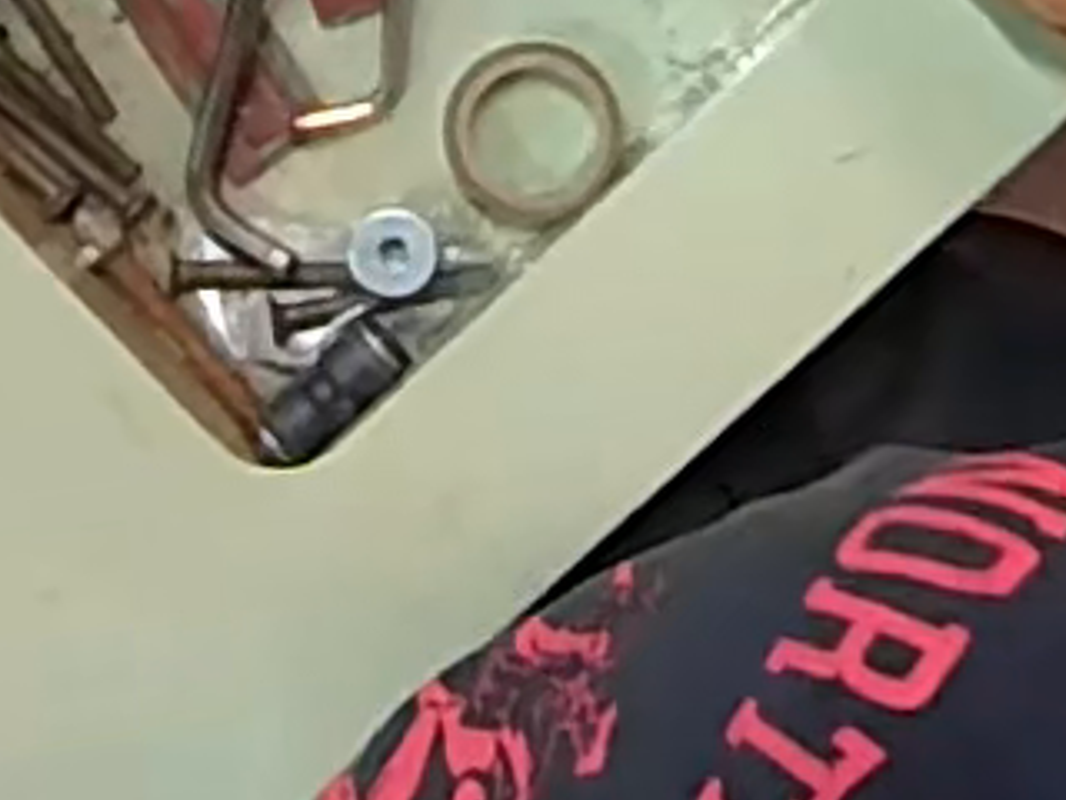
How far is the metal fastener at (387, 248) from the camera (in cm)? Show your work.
Endpoints: (344, 253), (442, 253)
Real size ≈ 2.5 cm
Size in pixels = 442 - 344 = 98 px
Focal length ≈ 1900 px
Distance from the camera = focal length * real size / size in pixels = 1900 * 2.5 / 98 = 48.5 cm
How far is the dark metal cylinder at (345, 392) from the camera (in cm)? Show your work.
Endpoints: (265, 458), (393, 333)
Real size ≈ 4.7 cm
Size in pixels = sqrt((393 - 265)^2 + (458 - 333)^2) = 179 px
Distance from the camera = focal length * real size / size in pixels = 1900 * 4.7 / 179 = 49.9 cm
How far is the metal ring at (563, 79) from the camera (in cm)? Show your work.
Endpoints: (536, 40), (538, 234)
Real size ≈ 5.0 cm
Size in pixels = sqrt((538 - 536)^2 + (234 - 40)^2) = 194 px
Distance from the camera = focal length * real size / size in pixels = 1900 * 5.0 / 194 = 49.0 cm
